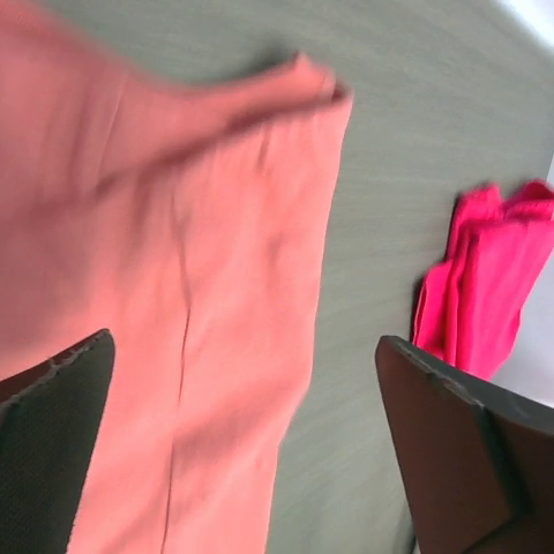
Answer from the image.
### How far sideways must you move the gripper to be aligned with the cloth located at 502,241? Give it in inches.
9.0 in right

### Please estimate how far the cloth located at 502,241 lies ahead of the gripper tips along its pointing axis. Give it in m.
0.205 m

